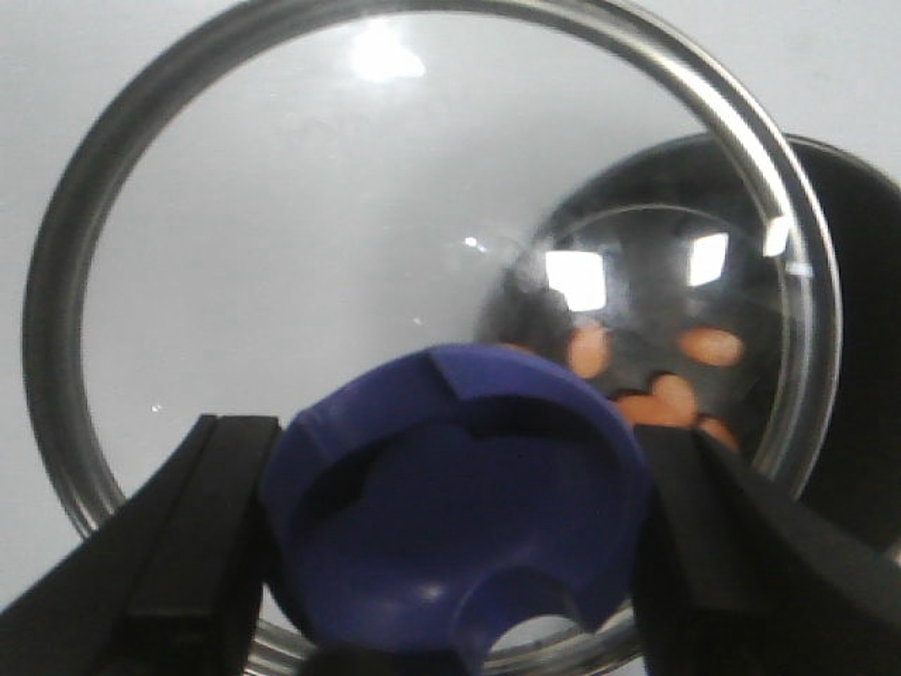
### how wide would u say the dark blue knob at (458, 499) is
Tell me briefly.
About 5 centimeters across.

